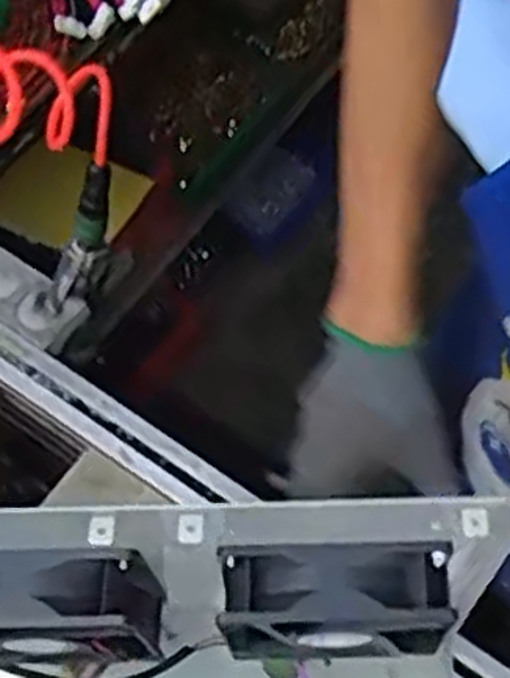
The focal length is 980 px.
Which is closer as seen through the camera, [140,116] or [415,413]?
[415,413]

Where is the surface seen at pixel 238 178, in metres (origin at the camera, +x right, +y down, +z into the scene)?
(-0.023, -0.228, 1.386)

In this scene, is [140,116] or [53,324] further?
[140,116]

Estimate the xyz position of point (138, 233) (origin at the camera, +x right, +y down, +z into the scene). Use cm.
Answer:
(-14.3, -13.1, 121.3)

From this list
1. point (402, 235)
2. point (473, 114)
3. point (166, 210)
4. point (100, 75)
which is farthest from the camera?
point (166, 210)

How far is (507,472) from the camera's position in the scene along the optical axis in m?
0.600

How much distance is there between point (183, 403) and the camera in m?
1.629

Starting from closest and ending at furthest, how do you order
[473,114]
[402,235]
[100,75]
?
[473,114] < [402,235] < [100,75]

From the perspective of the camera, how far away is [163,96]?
133.7 centimetres

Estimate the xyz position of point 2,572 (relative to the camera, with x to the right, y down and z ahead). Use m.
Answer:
(-0.127, 0.118, 0.507)

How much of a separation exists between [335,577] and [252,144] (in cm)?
96.1

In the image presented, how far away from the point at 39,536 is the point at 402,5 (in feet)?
1.110

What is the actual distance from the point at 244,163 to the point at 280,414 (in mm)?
514

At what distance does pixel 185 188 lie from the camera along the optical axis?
1298mm

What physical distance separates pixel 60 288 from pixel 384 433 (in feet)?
1.154

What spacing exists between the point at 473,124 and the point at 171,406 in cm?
121.0

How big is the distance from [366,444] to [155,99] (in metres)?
0.828

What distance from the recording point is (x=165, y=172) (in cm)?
128.7

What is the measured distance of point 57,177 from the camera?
1.154 meters

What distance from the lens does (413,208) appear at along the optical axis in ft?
1.855

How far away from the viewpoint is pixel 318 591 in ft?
1.587

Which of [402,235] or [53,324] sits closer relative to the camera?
[402,235]

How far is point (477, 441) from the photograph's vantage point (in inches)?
24.46
